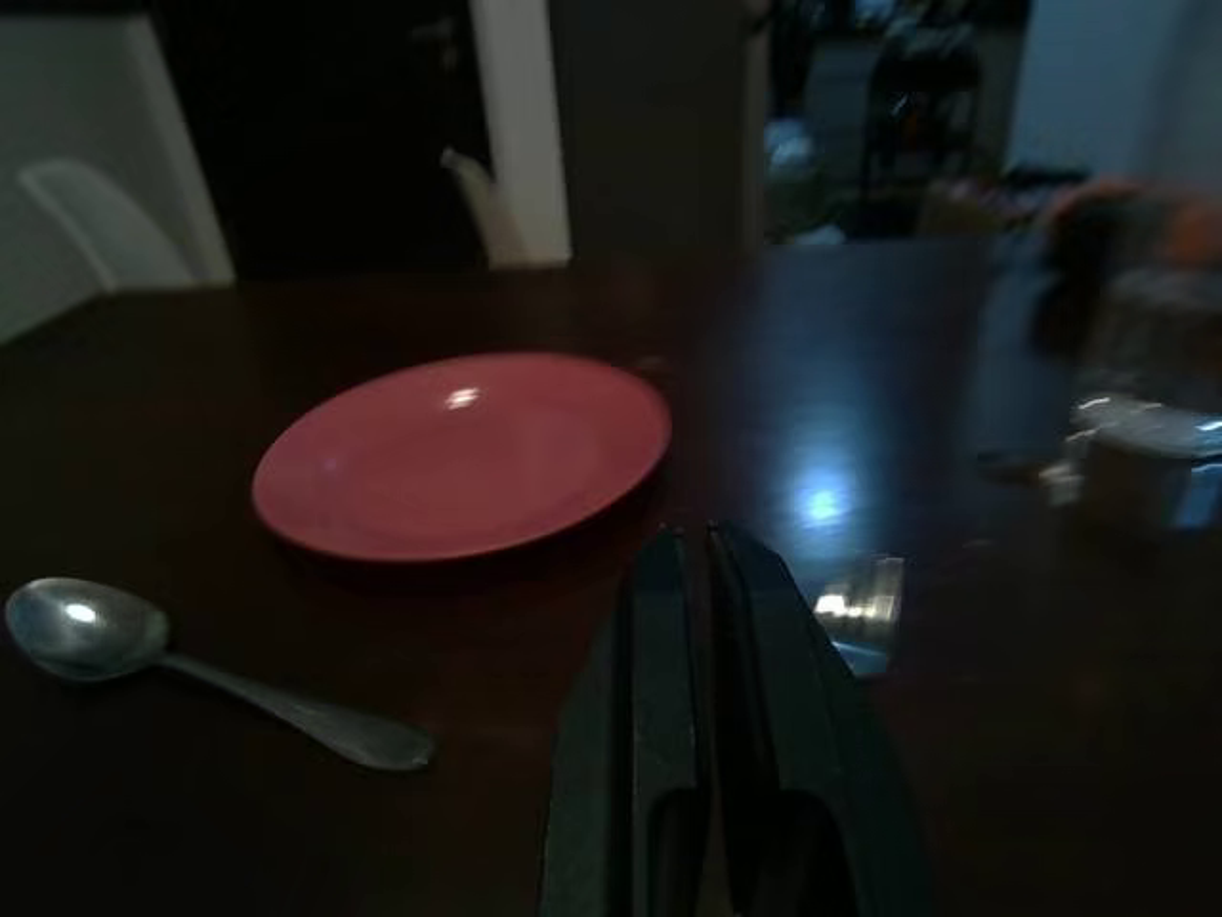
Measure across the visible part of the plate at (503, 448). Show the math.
True span ≈ 18.7 cm
Endpoints: (255, 502), (669, 413)
Span in pixels = sqrt((669 - 255)^2 + (502 - 413)^2) = 423 px
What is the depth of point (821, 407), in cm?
40.9
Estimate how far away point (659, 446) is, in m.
0.342
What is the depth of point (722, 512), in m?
0.328
